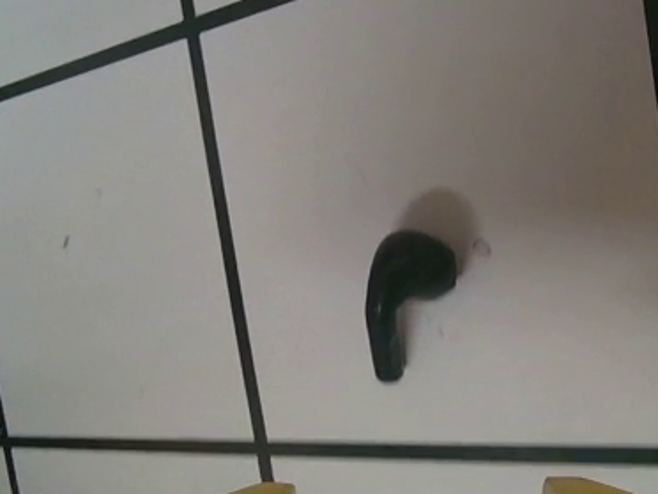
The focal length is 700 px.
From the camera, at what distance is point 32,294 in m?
0.208

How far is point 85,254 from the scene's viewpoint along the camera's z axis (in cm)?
19.4

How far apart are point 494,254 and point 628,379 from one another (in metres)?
0.034

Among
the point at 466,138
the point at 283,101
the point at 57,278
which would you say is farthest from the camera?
the point at 57,278

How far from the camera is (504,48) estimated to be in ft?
0.415

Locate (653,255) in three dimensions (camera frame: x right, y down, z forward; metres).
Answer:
(0.056, 0.002, 0.116)

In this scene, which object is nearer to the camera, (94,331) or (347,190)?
(347,190)

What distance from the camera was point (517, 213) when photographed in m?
0.128

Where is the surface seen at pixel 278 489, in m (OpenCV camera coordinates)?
(-0.006, 0.030, 0.086)

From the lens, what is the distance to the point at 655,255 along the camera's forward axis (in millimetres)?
116

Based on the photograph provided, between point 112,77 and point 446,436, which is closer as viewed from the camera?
point 446,436

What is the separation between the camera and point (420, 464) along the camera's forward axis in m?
0.146

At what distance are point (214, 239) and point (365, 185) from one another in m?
0.043

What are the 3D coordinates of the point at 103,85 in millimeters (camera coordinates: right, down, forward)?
(-56, -40, 183)

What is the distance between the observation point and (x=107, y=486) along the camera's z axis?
0.200 meters

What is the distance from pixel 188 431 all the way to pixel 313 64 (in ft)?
0.317

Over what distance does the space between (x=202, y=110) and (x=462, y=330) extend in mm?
79

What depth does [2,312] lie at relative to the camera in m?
0.216

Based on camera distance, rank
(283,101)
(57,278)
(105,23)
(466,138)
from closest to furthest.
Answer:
(466,138) < (283,101) < (105,23) < (57,278)

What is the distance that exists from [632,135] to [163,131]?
10.9 cm

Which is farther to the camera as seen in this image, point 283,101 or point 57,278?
point 57,278

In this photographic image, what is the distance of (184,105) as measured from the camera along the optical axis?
0.169 meters

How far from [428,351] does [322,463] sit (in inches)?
1.56
